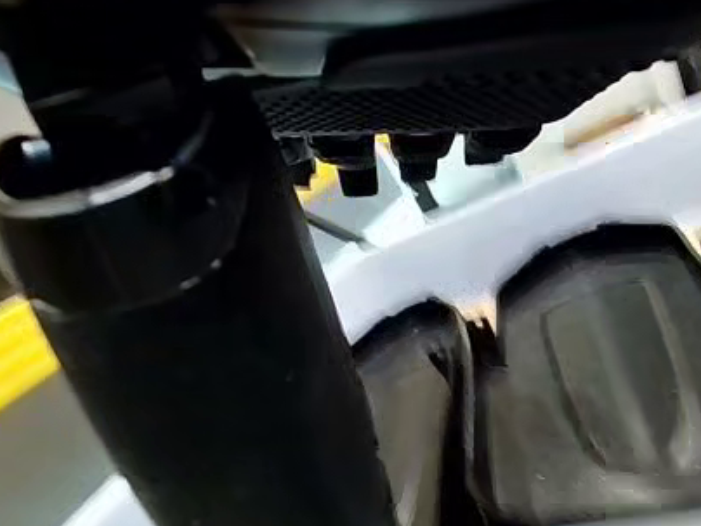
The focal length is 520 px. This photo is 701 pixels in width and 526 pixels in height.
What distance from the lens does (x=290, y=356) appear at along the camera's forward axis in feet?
0.22

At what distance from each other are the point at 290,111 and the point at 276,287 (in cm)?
2.5

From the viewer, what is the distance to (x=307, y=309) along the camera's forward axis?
68mm

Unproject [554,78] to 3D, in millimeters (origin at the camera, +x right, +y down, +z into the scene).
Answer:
(24, -21, 62)

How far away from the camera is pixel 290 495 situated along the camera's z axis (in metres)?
0.07

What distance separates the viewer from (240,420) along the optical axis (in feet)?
0.22

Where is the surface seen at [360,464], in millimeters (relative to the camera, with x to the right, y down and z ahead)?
(1, 31, 76)

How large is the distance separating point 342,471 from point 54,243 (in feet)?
0.15

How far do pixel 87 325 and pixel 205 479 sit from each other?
2.5 centimetres

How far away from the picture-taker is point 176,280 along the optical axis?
0.06 meters

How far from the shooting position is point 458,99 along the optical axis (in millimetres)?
69

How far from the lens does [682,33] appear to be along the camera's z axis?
0.05 metres

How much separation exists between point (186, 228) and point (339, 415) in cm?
3.3

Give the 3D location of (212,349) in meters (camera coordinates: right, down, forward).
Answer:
(-0.016, 0.010, 0.062)

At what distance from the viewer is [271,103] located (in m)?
0.07

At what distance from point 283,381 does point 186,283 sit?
0.057 ft

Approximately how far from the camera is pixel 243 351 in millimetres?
64

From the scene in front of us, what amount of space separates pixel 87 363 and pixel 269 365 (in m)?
0.02
